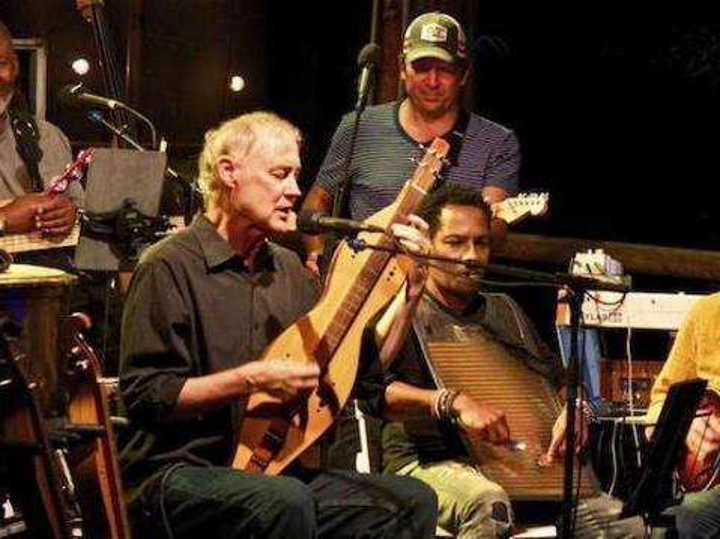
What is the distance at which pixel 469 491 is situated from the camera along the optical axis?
1071cm

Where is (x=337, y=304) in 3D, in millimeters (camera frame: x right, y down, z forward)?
(-64, 98, 9869)

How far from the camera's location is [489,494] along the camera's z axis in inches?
420

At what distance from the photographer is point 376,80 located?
16189mm

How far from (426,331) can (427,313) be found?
144 mm

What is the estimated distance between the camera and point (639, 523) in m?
11.2

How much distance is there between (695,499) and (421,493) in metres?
1.30

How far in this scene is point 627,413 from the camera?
40.6 ft

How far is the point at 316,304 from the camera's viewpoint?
33.0 feet

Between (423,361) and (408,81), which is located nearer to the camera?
(423,361)

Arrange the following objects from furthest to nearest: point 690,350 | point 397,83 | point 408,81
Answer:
1. point 397,83
2. point 408,81
3. point 690,350

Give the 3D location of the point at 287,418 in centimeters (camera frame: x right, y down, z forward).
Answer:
(-20, 42, 970)

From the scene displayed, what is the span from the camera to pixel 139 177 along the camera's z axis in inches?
495

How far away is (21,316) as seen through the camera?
30.1 ft

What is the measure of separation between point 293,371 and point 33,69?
674 centimetres

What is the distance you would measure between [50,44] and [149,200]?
21.1ft

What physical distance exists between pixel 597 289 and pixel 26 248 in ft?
13.7

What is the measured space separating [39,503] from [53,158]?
4902 millimetres

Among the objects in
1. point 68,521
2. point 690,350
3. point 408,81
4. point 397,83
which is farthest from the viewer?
point 397,83

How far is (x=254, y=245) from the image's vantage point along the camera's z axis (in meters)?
10.1

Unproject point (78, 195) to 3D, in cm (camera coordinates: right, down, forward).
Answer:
(-113, -30, 1395)

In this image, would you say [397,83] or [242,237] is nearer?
[242,237]

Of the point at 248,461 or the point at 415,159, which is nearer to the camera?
the point at 248,461
